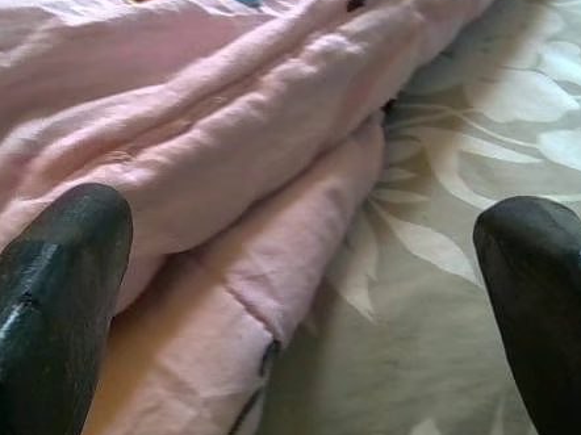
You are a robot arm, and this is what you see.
Taking pixel (121, 274) as the reference, how far behind it is pixel (505, 79) in depth? In meters, please.
0.173 m
Would you say pixel (462, 167) is behind pixel (63, 168), depth-wise, from the camera's view? Return a boolean.
true
For the log: distance between pixel (462, 167) and pixel (63, 168)? In meters, please.
0.167 m
Looking at this photo, what's the depth of pixel (385, 413)? In meters, please.
0.193 m
Find the distance between pixel (291, 293) and the camera. In meters, please.
0.177 m
What is the depth value of pixel (15, 176)? In meters, please.
0.150 m
